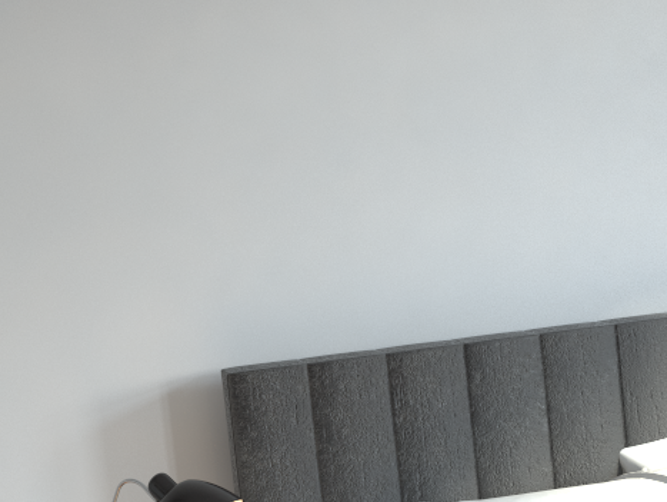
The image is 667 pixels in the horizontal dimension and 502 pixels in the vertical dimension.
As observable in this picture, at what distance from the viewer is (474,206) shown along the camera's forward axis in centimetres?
284

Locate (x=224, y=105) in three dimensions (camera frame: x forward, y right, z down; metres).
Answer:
(2.72, -0.23, -0.31)

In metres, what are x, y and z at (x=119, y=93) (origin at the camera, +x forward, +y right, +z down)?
(2.67, -0.45, -0.33)

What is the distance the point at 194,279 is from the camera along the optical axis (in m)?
2.71

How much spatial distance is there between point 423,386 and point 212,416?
46 cm

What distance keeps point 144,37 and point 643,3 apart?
3.68 ft

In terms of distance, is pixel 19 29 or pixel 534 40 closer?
pixel 19 29

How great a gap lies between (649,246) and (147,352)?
3.80 feet

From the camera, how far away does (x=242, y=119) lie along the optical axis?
2726mm

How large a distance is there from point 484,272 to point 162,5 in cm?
91

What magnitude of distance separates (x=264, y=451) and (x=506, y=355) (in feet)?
1.80

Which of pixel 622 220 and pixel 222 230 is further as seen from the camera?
pixel 622 220

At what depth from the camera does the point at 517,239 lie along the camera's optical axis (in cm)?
286

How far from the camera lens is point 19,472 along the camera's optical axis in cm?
263

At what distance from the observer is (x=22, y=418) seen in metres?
2.63

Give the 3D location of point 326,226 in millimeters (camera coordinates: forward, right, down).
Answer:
(2769, -17, -52)

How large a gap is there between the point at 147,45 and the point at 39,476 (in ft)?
3.10

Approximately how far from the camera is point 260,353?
8.99ft

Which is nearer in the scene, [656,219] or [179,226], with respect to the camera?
[179,226]

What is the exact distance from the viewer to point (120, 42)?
2669mm

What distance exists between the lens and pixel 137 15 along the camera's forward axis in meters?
2.68
